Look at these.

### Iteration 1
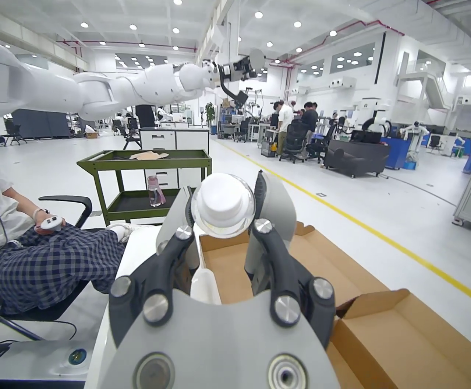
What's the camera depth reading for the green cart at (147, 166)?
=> 0.97 m

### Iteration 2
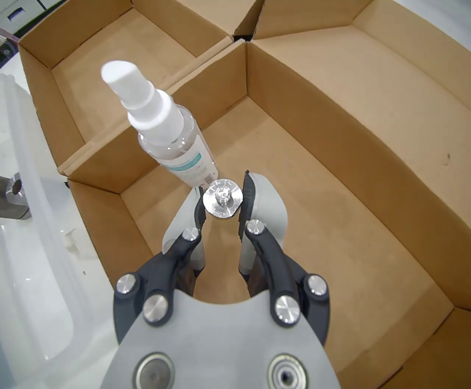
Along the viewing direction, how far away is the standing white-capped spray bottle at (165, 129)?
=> 0.10 m
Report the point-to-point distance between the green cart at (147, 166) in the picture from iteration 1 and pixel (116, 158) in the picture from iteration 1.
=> 0.35 m
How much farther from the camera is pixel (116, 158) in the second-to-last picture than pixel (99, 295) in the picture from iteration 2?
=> 0.95 m
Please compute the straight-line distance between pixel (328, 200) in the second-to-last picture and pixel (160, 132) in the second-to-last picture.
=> 2.18 m
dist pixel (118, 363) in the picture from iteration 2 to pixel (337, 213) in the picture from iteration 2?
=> 0.19 m
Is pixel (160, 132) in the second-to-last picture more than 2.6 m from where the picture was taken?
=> no
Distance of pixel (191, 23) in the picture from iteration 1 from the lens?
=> 4.87 m
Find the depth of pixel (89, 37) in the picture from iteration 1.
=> 5.20 m
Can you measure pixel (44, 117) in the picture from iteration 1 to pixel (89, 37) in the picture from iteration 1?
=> 3.14 m
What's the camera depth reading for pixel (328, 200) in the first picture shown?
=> 2.24 m
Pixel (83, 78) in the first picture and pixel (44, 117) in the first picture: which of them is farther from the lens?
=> pixel (44, 117) in the first picture
